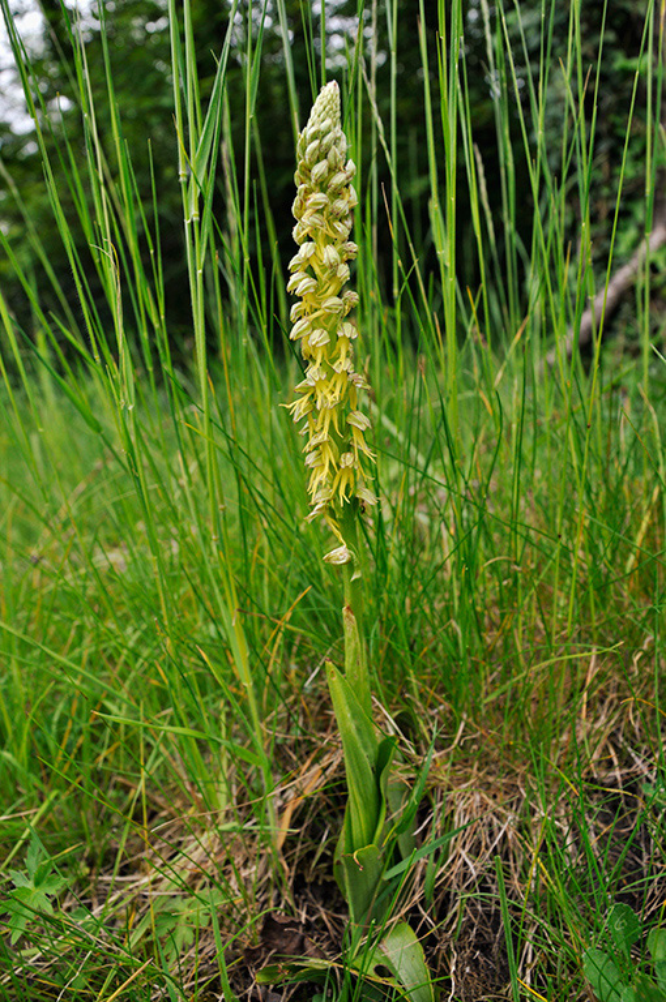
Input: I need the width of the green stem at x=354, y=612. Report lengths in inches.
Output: 0.2
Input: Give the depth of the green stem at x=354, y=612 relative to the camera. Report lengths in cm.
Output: 27.6
